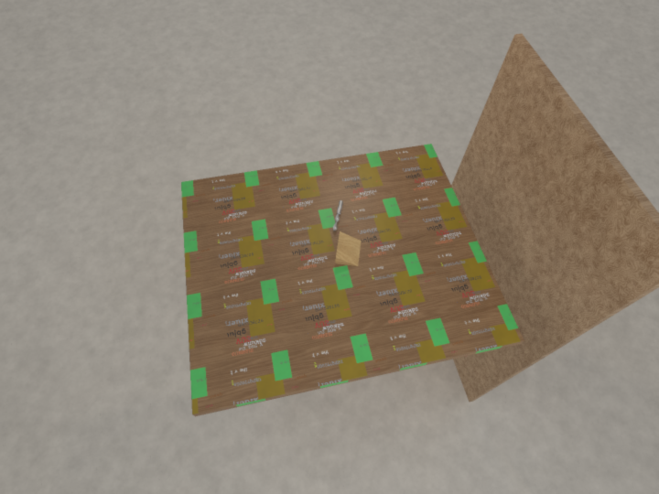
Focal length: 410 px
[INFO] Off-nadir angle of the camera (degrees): 31°
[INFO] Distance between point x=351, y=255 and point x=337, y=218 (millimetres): 129 mm
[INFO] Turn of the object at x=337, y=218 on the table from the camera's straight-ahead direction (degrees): 10°
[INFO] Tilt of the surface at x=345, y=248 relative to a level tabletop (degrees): 29°
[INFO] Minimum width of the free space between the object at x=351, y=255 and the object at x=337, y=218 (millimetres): 20 mm
